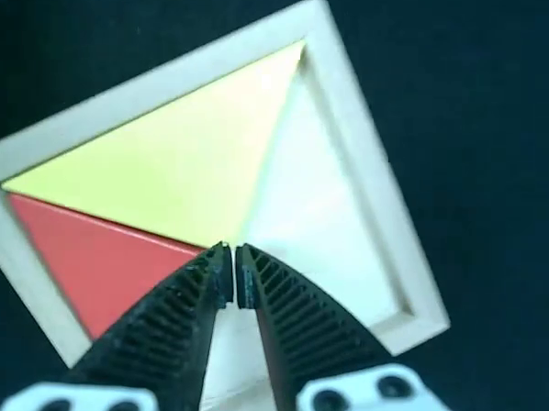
**Guess how far the surface at (144,396) is from the lens.**
The depth is 0.073 meters.

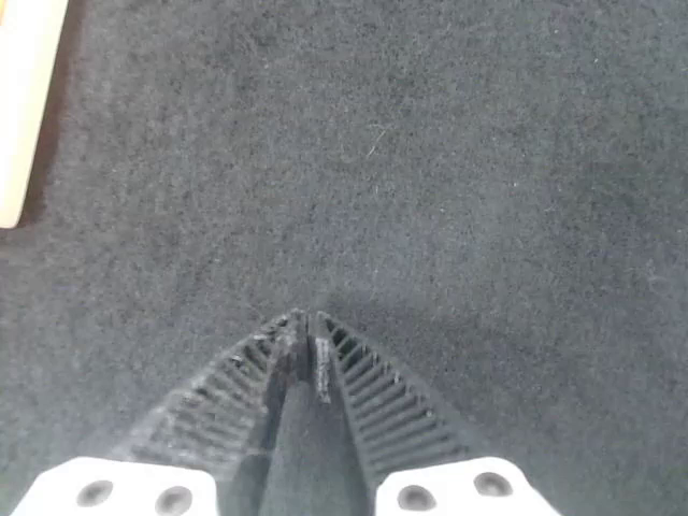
**Guess how far the surface at (445,209) is from the lens.**
The depth is 0.146 meters.

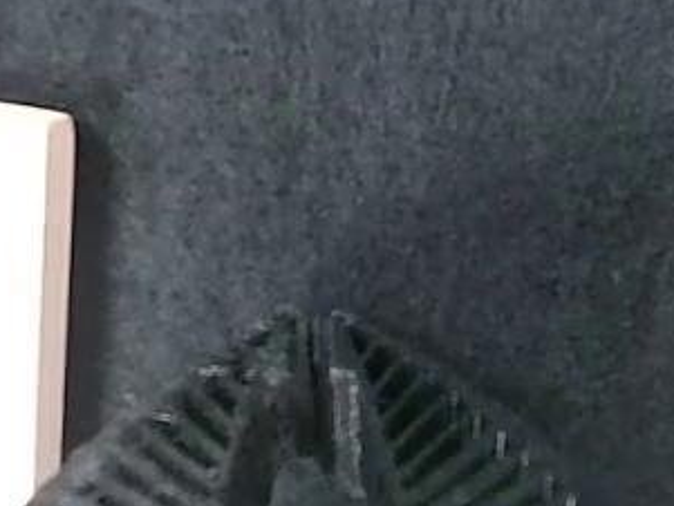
**Guess how far the surface at (446,256) is from the lens.**
The depth is 0.121 meters.

